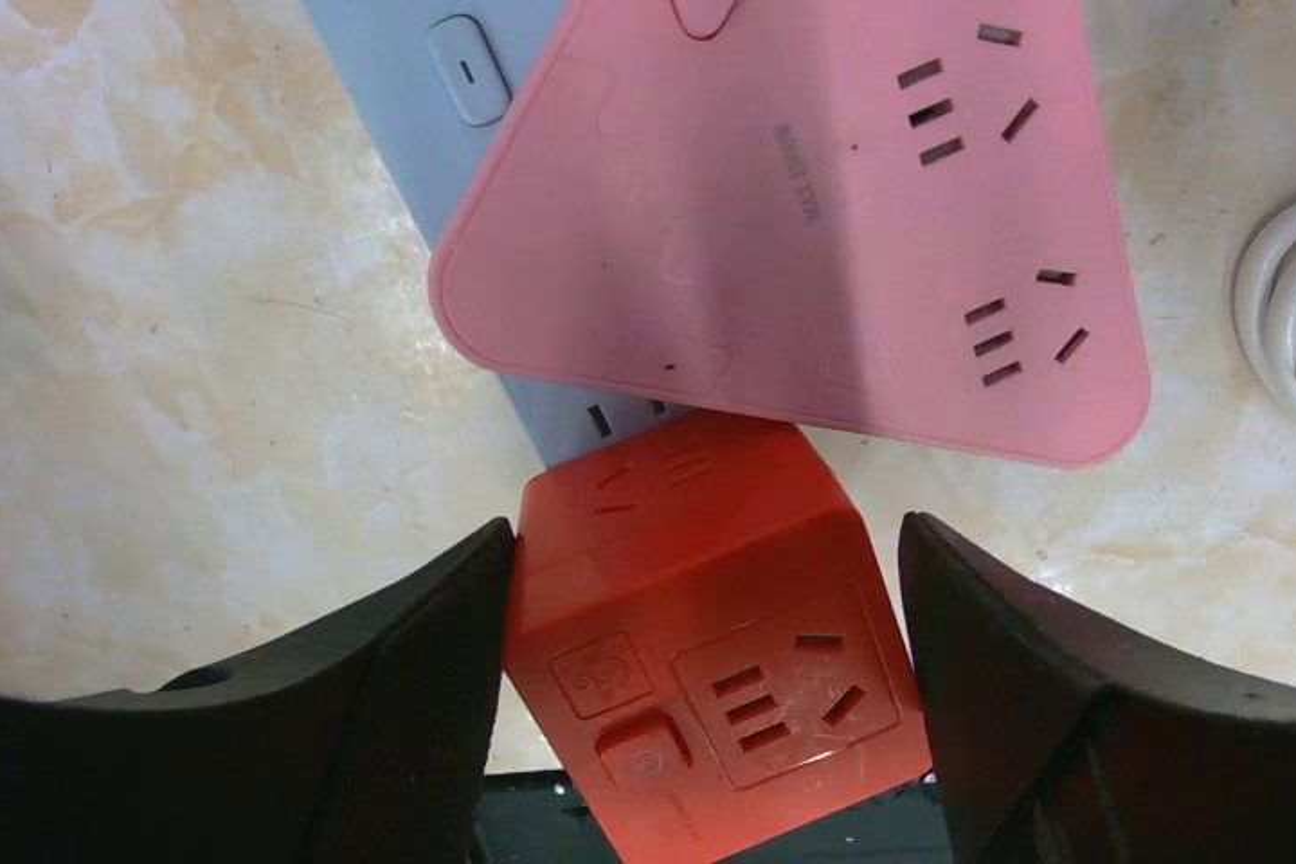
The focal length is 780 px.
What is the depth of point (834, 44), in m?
0.12
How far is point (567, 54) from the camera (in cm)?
11.4
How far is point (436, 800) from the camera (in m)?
0.10
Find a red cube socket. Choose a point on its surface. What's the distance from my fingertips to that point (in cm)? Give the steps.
Where the fingertips would meet: pixel (714, 533), depth ~ 14.9 cm
Red cube socket: pixel (710, 670), depth ~ 11.6 cm
Ahead = object depth - fingertip depth = 11.6 - 14.9 = -3.3 cm
Right of the fingertips ~ -0.1 cm
Down from the fingertips ~ 1.6 cm
Distance = sqrt(ahead**2 + right**2 + down**2) = sqrt((-3.3)**2 + (-0.1)**2 + 1.6**2) = 3.7 cm
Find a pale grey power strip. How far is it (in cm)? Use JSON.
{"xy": [434, 58], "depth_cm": 13.2}
